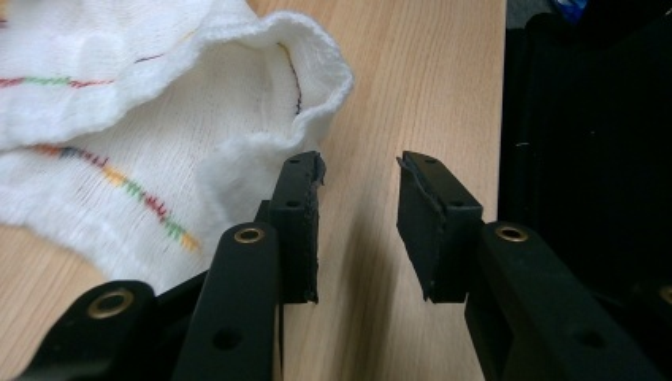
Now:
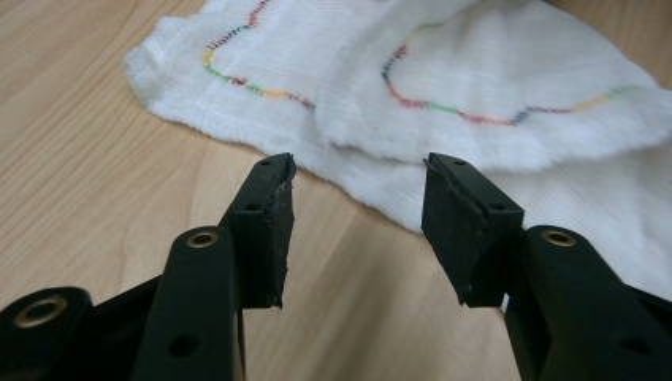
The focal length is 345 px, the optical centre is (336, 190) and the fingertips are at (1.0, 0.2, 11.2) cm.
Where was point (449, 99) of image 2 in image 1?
[53, 69]
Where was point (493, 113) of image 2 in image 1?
[98, 74]
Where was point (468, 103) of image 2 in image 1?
[80, 70]
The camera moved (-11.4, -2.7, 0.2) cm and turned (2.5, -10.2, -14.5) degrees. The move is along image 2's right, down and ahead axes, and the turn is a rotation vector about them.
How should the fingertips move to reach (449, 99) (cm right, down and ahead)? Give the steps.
Match in image 1: (53, 69)
Lens distortion: small
Without the rotation = (53, 69) rotated by (-2.5, 10.2, 14.5) degrees = (178, 46)
Disparity in x = 178 - 449 = -271 px
Pixels from centre = 178 - 336 = -158 px
Depth = (focal length * move right - pixels from centre * move ahead) / disparity = (345 * (-11.4) - (-158) * 0.2) / (-271) = (-3933 - (-31.6)) / (-271) = -3901.4 / (-271) = 14.4 cm
Right of the camera = (x - centre x) * depth / focal length = (449 - 336) * 14.4 / 345 = 4.7 cm
Down from the camera = (y - centre y) * depth / focal length = (99 - 190) * 14.4 / 345 = -3.8 cm
Offset = (right, down, depth) - fingertips = (4.7, -3.8, 14.4) - (1.0, 0.2, 11.2) = (3.7, -4.0, 3.2) cm
Is that point where the fingertips would close? no
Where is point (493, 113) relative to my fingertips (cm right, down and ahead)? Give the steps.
Match in image 1: (98, 74)
Lens distortion: small
Without the rotation = (98, 74) rotated by (-2.5, 10.2, 14.5) degrees = (211, 57)
Disparity in x = 211 - 493 = -282 px
Pixels from centre = 211 - 336 = -125 px
Depth = (focal length * move right - pixels from centre * move ahead) / disparity = (345 * (-11.4) - (-125) * 0.2) / (-282) = (-3933 - (-25)) / (-282) = -3908 / (-282) = 13.9 cm
Right of the camera = (x - centre x) * depth / focal length = (493 - 336) * 13.9 / 345 = 6.3 cm
Down from the camera = (y - centre y) * depth / focal length = (113 - 190) * 13.9 / 345 = -3.1 cm
Offset = (right, down, depth) - fingertips = (6.3, -3.1, 13.9) - (1.0, 0.2, 11.2) = (5.3, -3.3, 2.7) cm
Is that point where the fingertips would close? no
